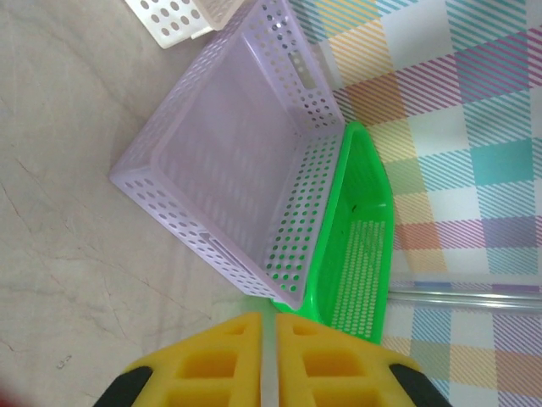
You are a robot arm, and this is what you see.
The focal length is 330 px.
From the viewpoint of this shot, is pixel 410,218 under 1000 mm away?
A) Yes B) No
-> A) Yes
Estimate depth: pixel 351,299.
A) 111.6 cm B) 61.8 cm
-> B) 61.8 cm
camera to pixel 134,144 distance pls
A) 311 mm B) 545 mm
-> A) 311 mm
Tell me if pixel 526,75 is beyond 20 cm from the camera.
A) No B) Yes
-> B) Yes
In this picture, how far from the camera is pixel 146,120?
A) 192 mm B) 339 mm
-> B) 339 mm
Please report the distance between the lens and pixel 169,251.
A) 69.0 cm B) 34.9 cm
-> B) 34.9 cm
